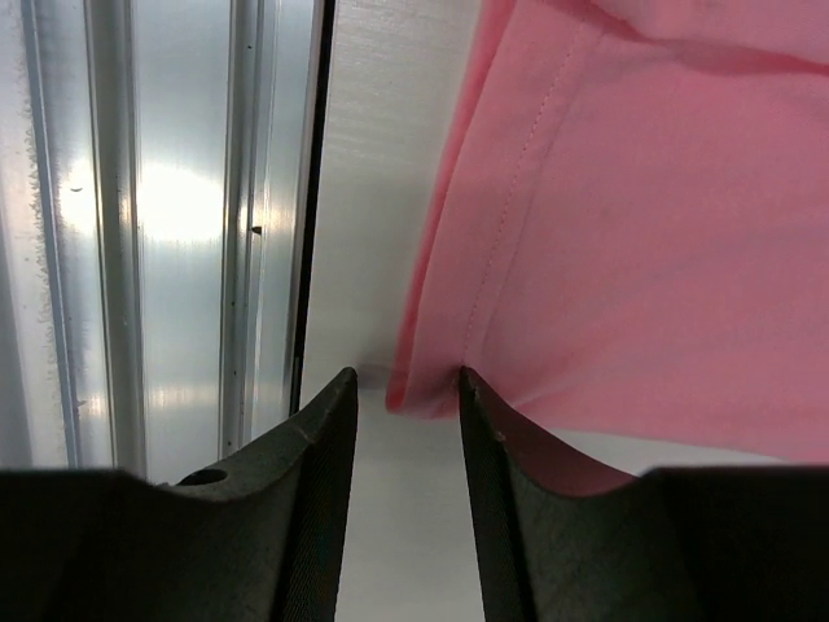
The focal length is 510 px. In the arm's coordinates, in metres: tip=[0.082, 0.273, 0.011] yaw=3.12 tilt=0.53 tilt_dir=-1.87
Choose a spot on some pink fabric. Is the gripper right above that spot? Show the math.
Pink fabric: pixel (623, 262)
Where the gripper would land: (403, 375)
Error right in the image ≈ 0.065 m
Error up in the image ≈ 0.032 m
Image right, in the arm's axes = (cos(yaw), sin(yaw)) = (cos(3.12), sin(3.12)) = (-1.000, 0.022)
Image up, in the arm's axes = (-sin(yaw), cos(yaw)) = (-0.022, -1.000)
Move = error right * image right + error up * image up = 0.065 * (-1.000, 0.022) + 0.032 * (-0.022, -1.000) = (-0.066, -0.031) m
New position = tip + move = (0.082, 0.273) + (-0.066, -0.031) = (0.016, 0.242) m
Distance to move = sqrt((-0.066)^2 + (-0.031)^2) = 0.073 m
Lined up (within 0.02 m)? 0.073 >= 0.02, so no
